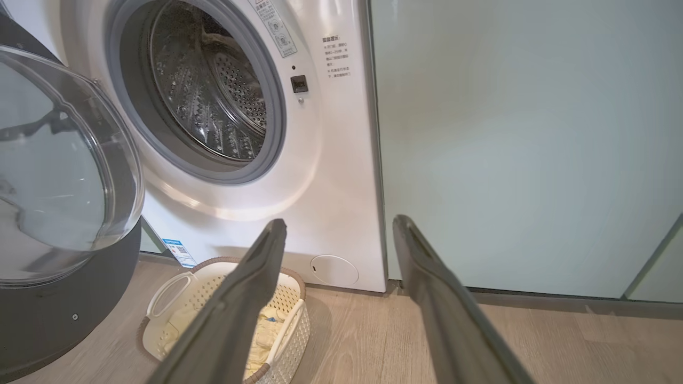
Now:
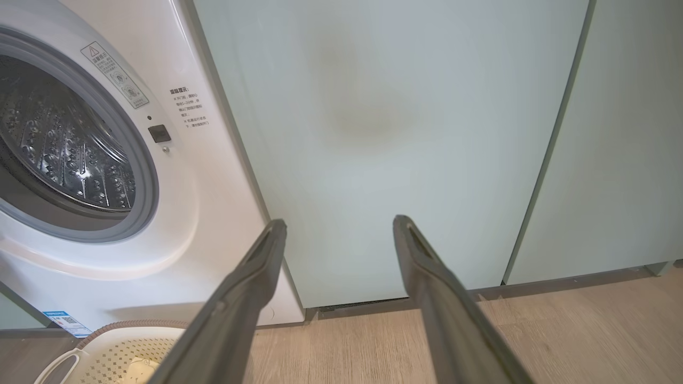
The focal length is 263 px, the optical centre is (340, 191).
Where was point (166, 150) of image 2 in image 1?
[301, 101]
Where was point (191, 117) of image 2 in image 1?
[336, 67]
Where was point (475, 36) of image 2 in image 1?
out of view
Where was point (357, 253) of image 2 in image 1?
[463, 231]
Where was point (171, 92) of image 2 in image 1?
[323, 40]
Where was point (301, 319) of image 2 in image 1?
[382, 289]
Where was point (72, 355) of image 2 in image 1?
[185, 277]
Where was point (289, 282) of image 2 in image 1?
[382, 249]
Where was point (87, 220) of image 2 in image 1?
[213, 163]
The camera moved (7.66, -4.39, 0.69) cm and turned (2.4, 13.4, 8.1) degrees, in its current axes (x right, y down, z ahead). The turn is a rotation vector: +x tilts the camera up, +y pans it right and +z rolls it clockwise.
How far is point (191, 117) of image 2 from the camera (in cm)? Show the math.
In image 1: (336, 67)
Lens distortion: small
Corrected for the turn = (336, 67) rotated by (-2.4, -13.4, -8.1) degrees = (257, 82)
Disparity in x = 257 − 191 = 66 px
Pixels from centre = 257 − 340 = -83 px
Depth = (focal length × move right − pixels from centre × move ahead) ÷ disparity = (263 × 7.66 − (-83) × 0.69) ÷ 66 = (2014.58 − (-57.27)) ÷ 66 = 2071.85 ÷ 66 = 31.4 cm
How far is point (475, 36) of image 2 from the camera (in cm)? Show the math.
In image 1: out of view, so can't triangulate
Depth by eye ≈ 28.1 cm
